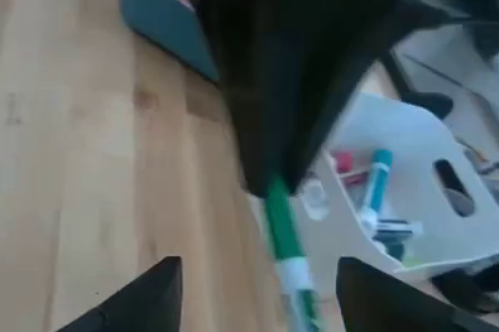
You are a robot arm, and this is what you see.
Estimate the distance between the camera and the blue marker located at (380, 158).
It's about 0.362 metres away.
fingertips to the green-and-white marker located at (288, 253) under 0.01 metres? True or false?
False
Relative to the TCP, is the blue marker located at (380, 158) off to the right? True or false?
True
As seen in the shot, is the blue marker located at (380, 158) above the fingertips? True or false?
True.
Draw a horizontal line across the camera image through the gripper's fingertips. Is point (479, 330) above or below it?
Point (479, 330) appears below the gripper's fingertips in the camera image.
